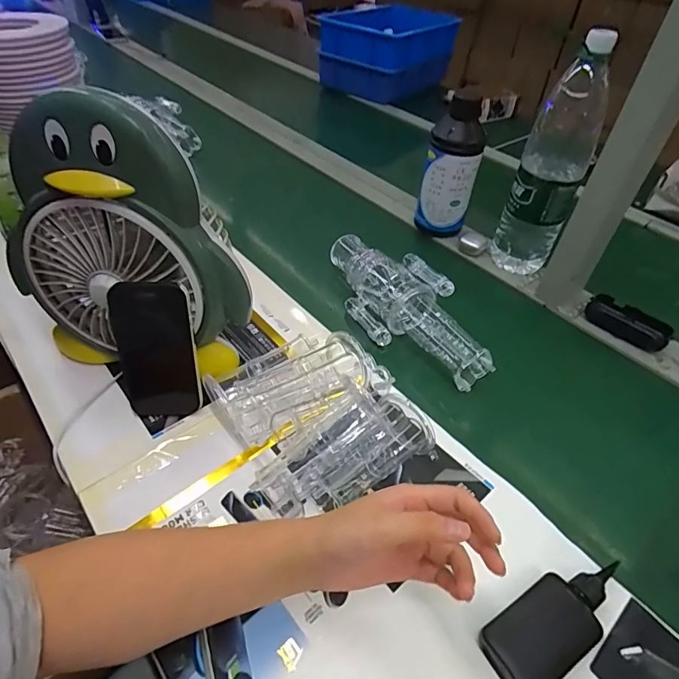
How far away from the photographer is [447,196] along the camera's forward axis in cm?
73.0

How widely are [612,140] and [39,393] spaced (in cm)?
71.7

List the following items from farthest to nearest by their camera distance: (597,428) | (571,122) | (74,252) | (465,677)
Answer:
(597,428), (571,122), (74,252), (465,677)

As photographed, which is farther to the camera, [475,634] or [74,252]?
[74,252]

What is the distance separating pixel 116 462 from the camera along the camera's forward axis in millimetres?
453

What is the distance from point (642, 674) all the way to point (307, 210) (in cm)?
109.2

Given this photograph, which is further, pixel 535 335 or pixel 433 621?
pixel 535 335

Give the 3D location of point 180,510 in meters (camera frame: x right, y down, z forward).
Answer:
(-0.151, 0.162, 0.421)

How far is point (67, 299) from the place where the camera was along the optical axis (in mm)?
483

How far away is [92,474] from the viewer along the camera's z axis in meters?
0.444

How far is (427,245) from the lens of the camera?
0.814 meters

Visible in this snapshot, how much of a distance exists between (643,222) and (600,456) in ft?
1.658

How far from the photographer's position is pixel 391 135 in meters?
1.328

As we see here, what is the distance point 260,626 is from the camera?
1.187ft

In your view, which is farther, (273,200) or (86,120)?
(273,200)

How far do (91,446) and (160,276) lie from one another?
198 mm

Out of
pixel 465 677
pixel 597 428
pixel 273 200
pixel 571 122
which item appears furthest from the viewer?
pixel 273 200

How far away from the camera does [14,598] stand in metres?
0.298

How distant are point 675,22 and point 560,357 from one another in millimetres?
438

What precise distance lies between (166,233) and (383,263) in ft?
1.020

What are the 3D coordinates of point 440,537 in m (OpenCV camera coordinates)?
(0.067, 0.131, 0.292)

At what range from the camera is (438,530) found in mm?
292

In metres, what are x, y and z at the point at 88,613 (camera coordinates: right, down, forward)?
(-0.175, 0.191, 0.309)
